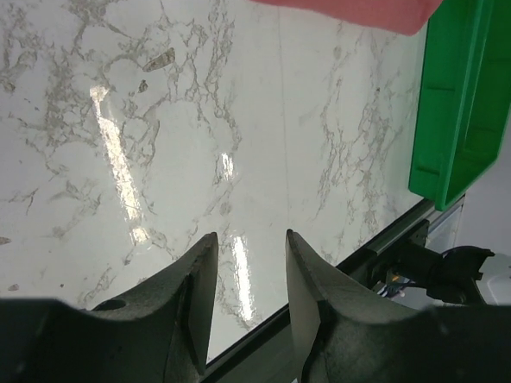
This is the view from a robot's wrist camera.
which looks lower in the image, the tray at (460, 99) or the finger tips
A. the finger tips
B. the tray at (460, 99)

A.

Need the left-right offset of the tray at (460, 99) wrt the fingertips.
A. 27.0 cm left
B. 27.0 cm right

B.

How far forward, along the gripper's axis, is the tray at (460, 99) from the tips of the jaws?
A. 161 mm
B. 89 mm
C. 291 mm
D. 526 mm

C.

